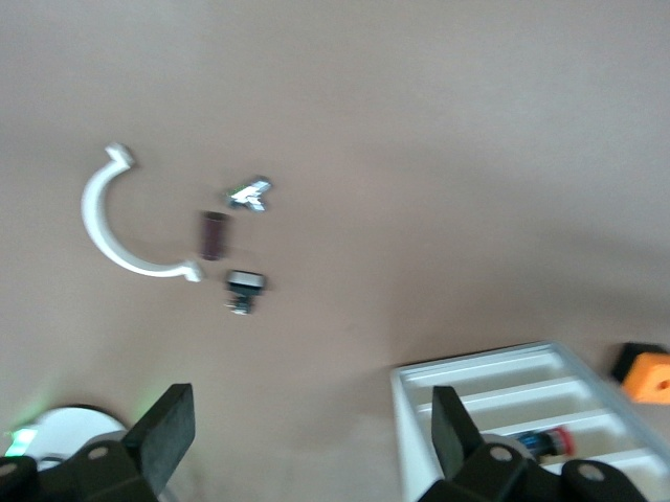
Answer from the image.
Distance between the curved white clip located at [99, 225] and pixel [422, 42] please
47.0 cm
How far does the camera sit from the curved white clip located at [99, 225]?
52.9 cm
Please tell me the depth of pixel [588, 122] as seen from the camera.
54.2 cm
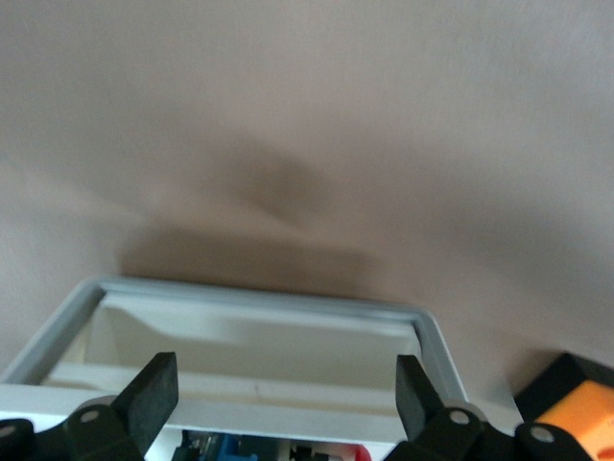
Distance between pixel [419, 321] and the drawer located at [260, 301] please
13.1 cm
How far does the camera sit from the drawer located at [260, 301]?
30.0 cm
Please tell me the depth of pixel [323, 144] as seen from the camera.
24.7 cm
